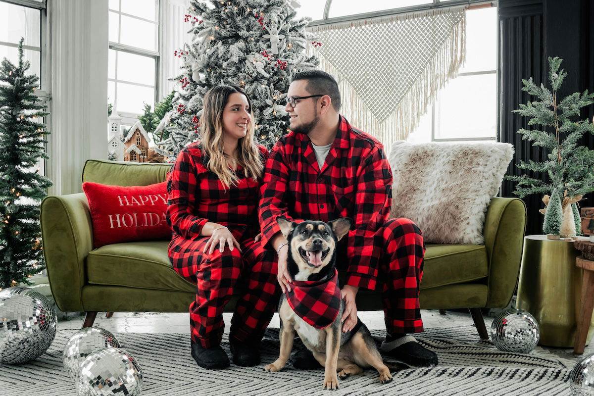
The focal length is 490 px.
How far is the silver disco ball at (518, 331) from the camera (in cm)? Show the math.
Endpoints: (490, 331), (539, 331)
Actual size ≈ 20.8 cm
Size in the image = 539 − 490 = 49 px
Depth = focal length × actual size / size in the image = 490 × 20.8 / 49 = 208.0 cm
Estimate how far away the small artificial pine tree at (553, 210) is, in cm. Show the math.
Endpoints: (559, 184), (553, 235)
Actual size ≈ 24.8 cm
Size in the image = √((559 − 553)² + (235 − 184)²) = 51 px
Depth = focal length × actual size / size in the image = 490 × 24.8 / 51 = 238.3 cm
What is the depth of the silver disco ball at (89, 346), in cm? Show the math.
Endpoints: (63, 366), (112, 333)
Actual size ≈ 20.6 cm
Size in the image = √((112 − 63)² + (366 − 333)²) = 59 px
Depth = focal length × actual size / size in the image = 490 × 20.6 / 59 = 171.1 cm
